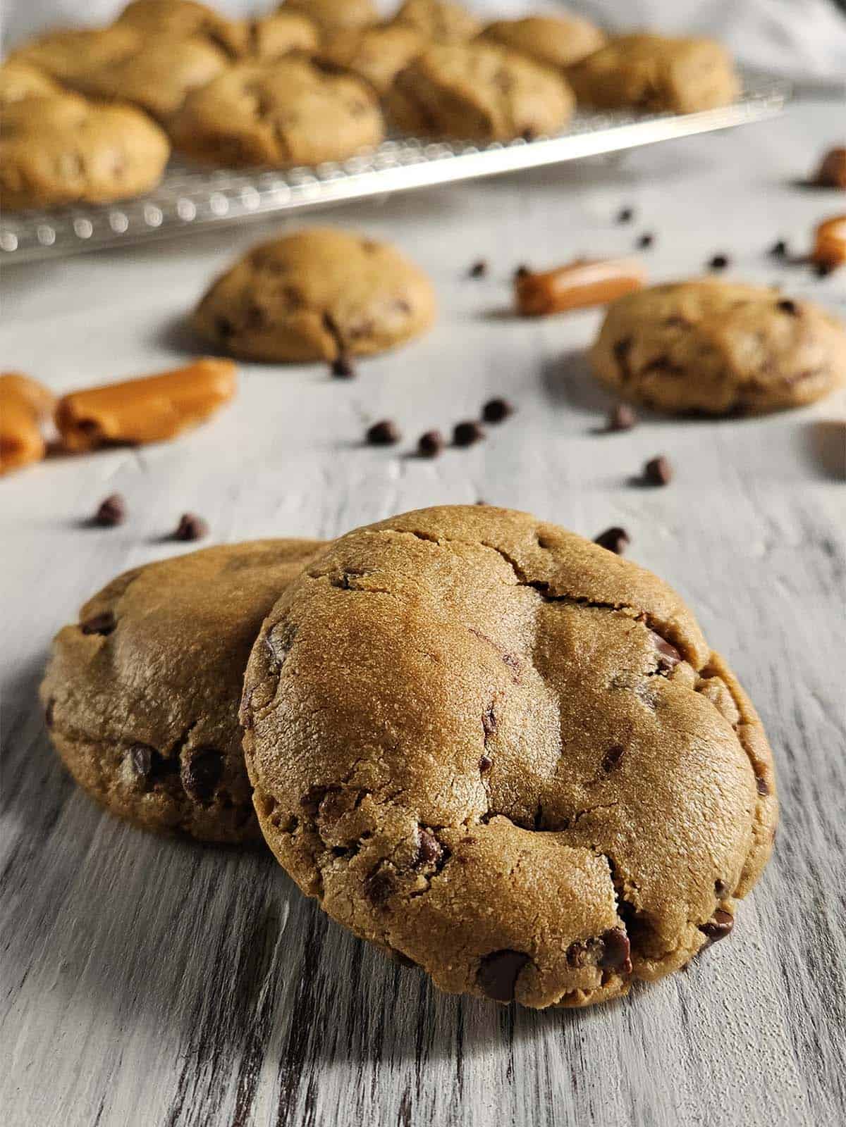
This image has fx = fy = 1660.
> I need to know which is nearer the camera, the foreground cookie near <503, 758> or the caramel piece near <146, 407>.
The foreground cookie.
> Tell me how far into the scene the surface at <39, 558> sits, measured from the camera. Answer in cm.
About 29.9 centimetres.
> How far away from the viewer does the surface at <315, 296> sit (cm)?
About 35.7 centimetres.
> What is the distance between the camera and the surface at <116, 915> (cm)?
About 22.7 centimetres.
> In this picture, how far from the camera is the surface at <685, 798> (cm)?
About 21.1 centimetres.
> In three-dimensional space, how far apart are the foreground cookie near <503, 758> and the caramel piece near <146, 407> (cm)?
About 14.5 centimetres.
